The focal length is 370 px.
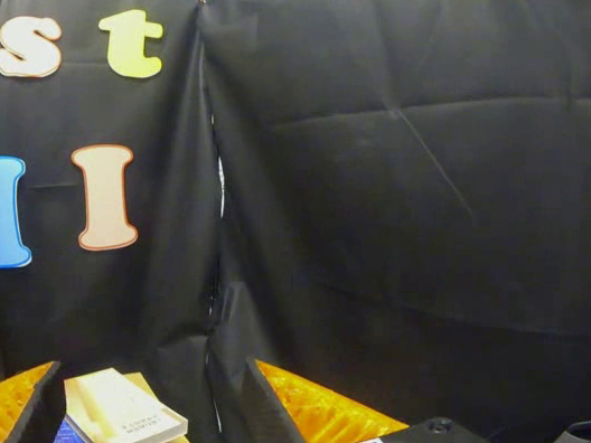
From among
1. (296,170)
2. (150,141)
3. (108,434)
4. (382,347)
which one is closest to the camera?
(108,434)

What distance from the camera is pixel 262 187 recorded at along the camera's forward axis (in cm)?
85.6

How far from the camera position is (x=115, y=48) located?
816mm

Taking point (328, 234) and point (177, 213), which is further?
point (177, 213)

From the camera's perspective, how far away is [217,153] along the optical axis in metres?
0.989

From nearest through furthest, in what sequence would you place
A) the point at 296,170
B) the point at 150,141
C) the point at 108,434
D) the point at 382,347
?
1. the point at 108,434
2. the point at 382,347
3. the point at 296,170
4. the point at 150,141

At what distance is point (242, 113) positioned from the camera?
2.852 ft

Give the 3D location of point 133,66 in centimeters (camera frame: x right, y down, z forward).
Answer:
(-42.0, -50.9, 85.5)

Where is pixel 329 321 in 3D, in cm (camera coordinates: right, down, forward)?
(8.3, 22.8, 72.1)

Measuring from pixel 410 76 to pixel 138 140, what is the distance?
0.709 m

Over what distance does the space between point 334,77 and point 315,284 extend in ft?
1.530

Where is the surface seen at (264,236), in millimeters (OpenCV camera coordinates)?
(-73, 41, 854)

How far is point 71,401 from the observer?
19.56 inches

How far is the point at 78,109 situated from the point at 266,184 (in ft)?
1.728

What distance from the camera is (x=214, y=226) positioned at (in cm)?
98.4

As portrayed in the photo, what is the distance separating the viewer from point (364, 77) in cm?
59.4

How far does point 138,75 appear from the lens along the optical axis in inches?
34.08

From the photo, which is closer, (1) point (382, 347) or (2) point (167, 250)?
(1) point (382, 347)

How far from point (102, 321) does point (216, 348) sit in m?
0.344

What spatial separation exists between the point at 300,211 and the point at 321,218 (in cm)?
7.1

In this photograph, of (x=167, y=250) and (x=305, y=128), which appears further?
(x=167, y=250)

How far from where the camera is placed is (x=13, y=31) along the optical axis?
58.6 cm

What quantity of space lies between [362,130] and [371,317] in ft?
1.207
